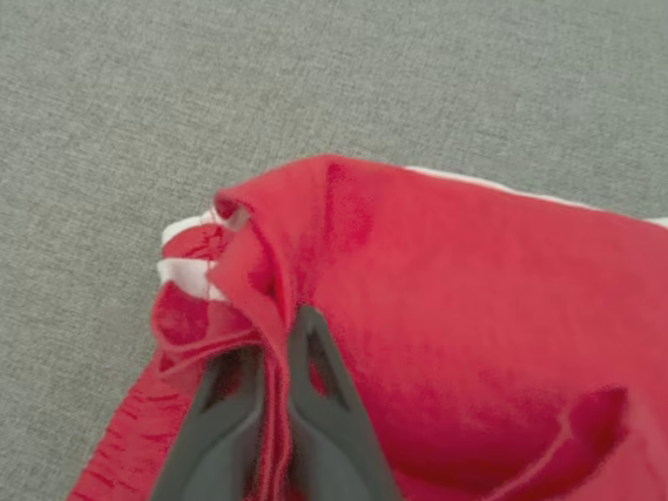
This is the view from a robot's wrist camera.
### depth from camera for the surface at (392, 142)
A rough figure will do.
21 cm

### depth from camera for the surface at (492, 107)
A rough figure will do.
22 cm

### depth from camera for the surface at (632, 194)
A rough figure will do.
21 cm

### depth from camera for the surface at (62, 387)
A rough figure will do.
16 cm

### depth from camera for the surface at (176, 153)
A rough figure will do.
19 cm

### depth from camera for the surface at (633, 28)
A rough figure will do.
25 cm

